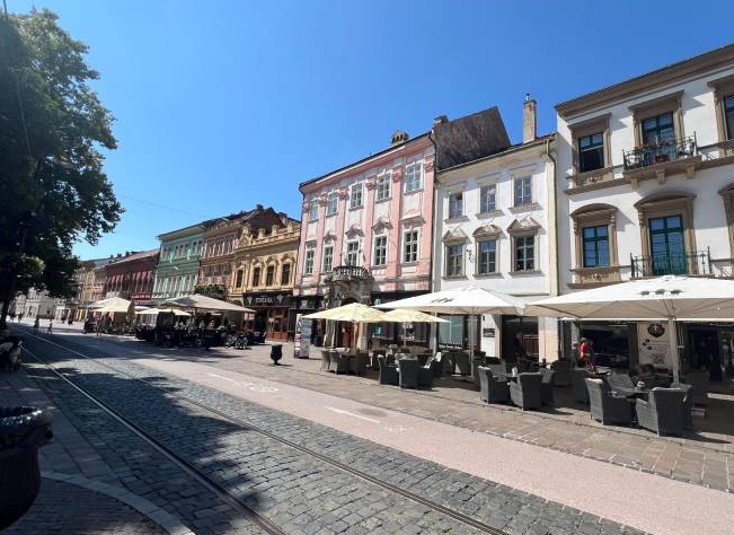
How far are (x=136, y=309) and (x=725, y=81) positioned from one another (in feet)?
118

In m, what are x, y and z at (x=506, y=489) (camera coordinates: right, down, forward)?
(1.74, 2.74, 4.50)

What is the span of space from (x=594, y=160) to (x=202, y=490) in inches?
742

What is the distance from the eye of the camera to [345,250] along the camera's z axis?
2713 centimetres

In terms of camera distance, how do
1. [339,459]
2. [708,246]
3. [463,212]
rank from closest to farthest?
[339,459] < [708,246] < [463,212]

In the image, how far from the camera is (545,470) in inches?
202

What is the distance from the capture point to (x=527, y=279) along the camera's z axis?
57.2ft

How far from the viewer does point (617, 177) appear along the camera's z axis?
611 inches

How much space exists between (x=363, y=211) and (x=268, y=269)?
12.1 metres

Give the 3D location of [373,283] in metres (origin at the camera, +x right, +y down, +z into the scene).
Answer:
(0.50, 1.07, 24.34)

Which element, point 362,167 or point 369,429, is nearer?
point 369,429

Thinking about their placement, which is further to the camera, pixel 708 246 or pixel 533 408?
pixel 708 246

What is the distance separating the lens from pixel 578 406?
30.5 feet

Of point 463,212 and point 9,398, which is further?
point 463,212

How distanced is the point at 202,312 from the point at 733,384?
3743 centimetres

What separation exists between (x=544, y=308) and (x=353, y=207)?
1947 centimetres

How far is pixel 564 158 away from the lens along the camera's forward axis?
17.3m

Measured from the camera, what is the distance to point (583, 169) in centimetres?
1678

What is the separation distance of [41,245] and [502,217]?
963 inches

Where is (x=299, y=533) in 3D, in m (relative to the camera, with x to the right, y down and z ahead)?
(-0.62, 2.47, 3.49)

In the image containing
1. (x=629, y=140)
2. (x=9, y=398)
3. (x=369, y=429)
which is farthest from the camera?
(x=629, y=140)

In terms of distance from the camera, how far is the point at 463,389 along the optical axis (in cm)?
1174

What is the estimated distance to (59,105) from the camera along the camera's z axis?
17505 mm
